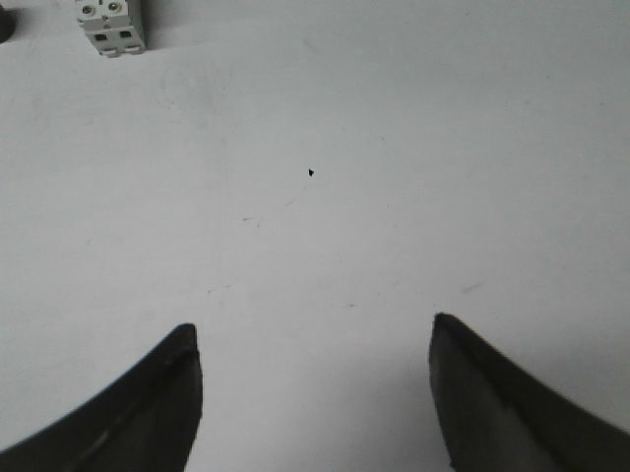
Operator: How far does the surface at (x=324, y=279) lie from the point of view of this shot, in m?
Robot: 0.331 m.
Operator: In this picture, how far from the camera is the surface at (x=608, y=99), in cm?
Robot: 37.6 cm.
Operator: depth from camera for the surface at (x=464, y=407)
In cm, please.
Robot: Looks like 9.4 cm.
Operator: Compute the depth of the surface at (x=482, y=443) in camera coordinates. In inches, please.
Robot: I'd estimate 3.4 in.
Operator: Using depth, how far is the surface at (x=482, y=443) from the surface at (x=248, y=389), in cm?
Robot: Straight line: 24.3 cm.
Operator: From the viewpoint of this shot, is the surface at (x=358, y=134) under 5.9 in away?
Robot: no
